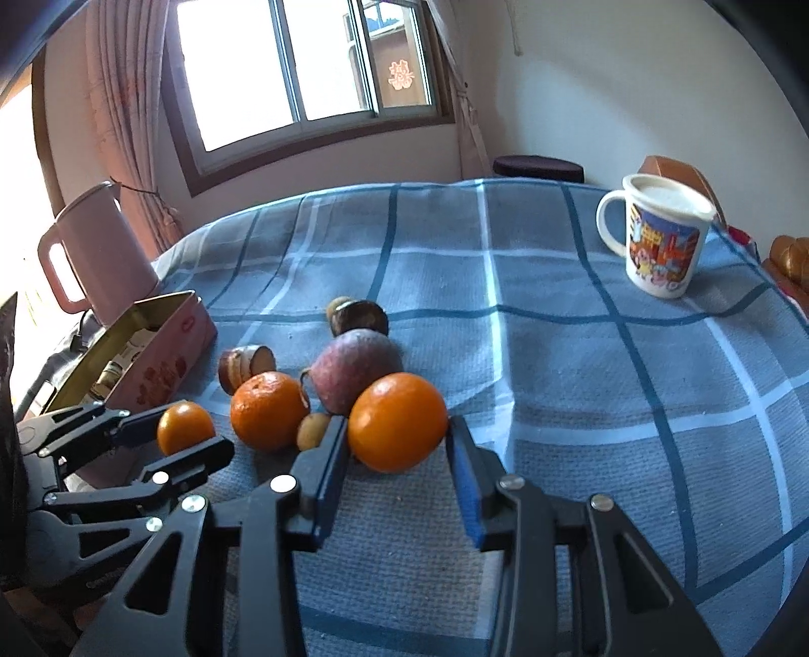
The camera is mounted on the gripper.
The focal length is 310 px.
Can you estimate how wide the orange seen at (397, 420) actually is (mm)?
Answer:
39 millimeters
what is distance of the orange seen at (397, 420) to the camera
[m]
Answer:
0.104 meters
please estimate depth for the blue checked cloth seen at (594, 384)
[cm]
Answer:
16.1 centimeters
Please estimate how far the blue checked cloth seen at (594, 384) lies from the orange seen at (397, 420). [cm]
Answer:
13.5 centimeters
